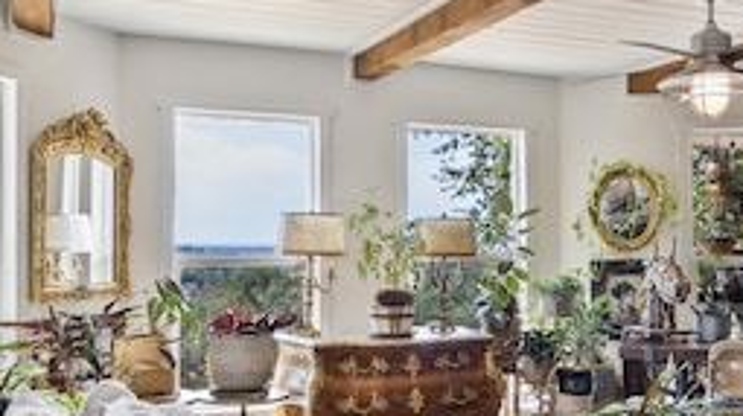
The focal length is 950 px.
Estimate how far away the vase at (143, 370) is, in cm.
430.9
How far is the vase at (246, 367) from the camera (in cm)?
414.8
